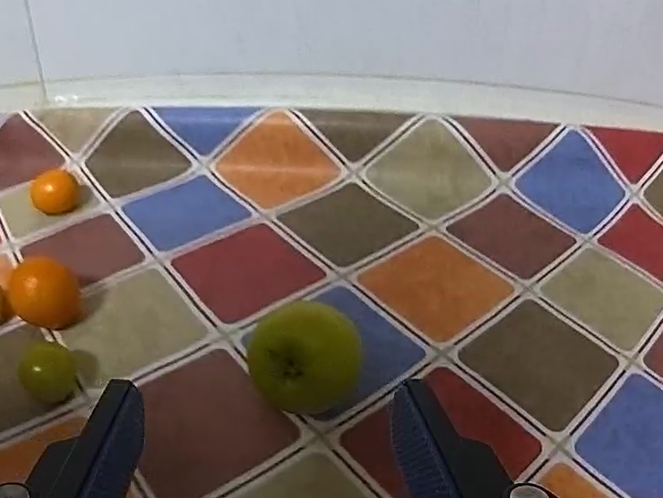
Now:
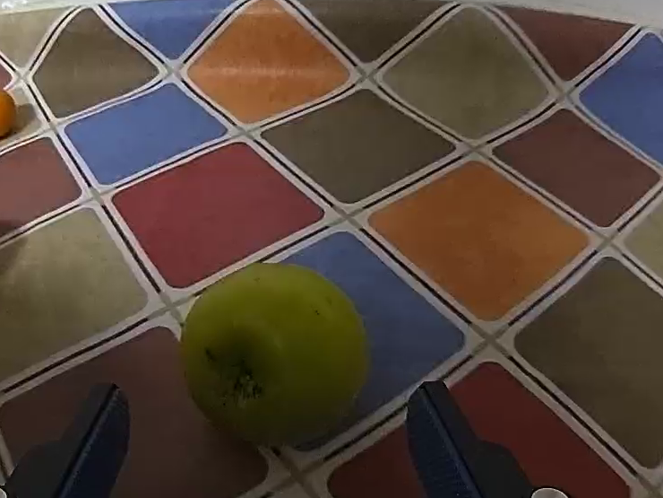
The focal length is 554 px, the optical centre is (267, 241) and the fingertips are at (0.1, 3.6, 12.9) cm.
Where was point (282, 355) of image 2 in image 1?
[314, 353]
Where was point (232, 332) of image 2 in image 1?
[283, 338]
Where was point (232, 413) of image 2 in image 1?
[281, 392]
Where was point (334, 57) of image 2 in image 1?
[329, 158]
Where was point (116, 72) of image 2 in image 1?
[156, 163]
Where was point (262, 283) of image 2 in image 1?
[300, 311]
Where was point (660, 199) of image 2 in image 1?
[573, 258]
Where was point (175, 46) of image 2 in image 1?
[206, 145]
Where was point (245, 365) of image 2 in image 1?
[291, 360]
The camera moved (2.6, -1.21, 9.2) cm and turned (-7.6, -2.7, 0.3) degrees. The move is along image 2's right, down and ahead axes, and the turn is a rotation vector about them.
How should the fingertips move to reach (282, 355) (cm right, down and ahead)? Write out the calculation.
Match in image 1: (314, 353)
Lens distortion: small
Corrected for the turn = (314, 353) rotated by (7.6, 2.7, -0.3) degrees = (340, 278)
Parallax in y = 278 - 355 = -77 px
Pixels from centre = 278 - 241 = 37 px
Depth = (focal length * move down - pixels from centre * move ahead) / parallax = (554 * (-1.21) - 37 * 9.2) / (-77) = (-670.34 - 340.4) / (-77) = -1010.74 / (-77) = 13.1 cm
Right of the camera = (x - centre x) * depth / focal length = (282 - 267) * 13.1 / 554 = 0.4 cm
Down from the camera = (y - centre y) * depth / focal length = (355 - 241) * 13.1 / 554 = 2.7 cm
From the fingertips = (right, down, depth) - fingertips = (0.4, 2.7, 13.1) - (0.1, 3.6, 12.9) = (0.3, -0.9, 0.2) cm
Between the fingers? yes
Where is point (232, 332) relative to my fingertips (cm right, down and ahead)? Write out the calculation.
Match in image 1: (283, 338)
Lens distortion: small
Corrected for the turn = (283, 338) rotated by (7.6, 2.7, -0.3) degrees = (309, 264)
Parallax in x = 309 - 232 = 77 px
Pixels from centre = 309 - 267 = 42 px
Depth = (focal length * move right - pixels from centre * move ahead) / parallax = (554 * 2.6 - 42 * 9.2) / 77 = (1440.4 - 386.4) / 77 = 1054 / 77 = 13.7 cm
Right of the camera = (x - centre x) * depth / focal length = (232 - 267) * 13.7 / 554 = -0.9 cm
Down from the camera = (y - centre y) * depth / focal length = (332 - 241) * 13.7 / 554 = 2.3 cm
From the fingertips = (right, down, depth) - fingertips = (-0.9, 2.3, 13.7) - (0.1, 3.6, 12.9) = (-1.0, -1.3, 0.8) cm
Between the fingers? maybe
